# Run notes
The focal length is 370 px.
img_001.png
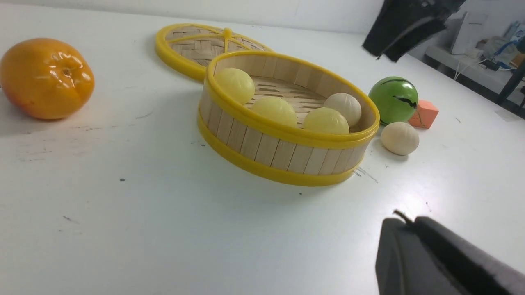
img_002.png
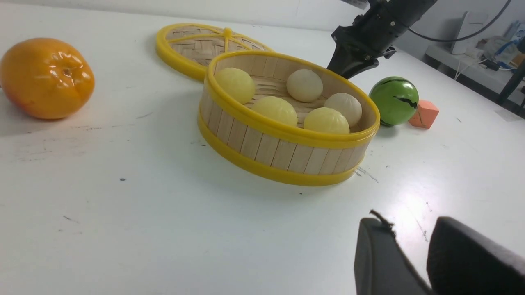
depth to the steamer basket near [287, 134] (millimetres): 372
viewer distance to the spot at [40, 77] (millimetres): 340
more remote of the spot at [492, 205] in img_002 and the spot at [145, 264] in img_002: spot at [492, 205] in img_002
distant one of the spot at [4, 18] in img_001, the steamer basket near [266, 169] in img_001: spot at [4, 18] in img_001
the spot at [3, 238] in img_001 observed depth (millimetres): 262
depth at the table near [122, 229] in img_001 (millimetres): 296
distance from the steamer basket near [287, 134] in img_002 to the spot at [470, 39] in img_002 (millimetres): 1316
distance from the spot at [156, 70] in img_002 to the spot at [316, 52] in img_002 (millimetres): 411
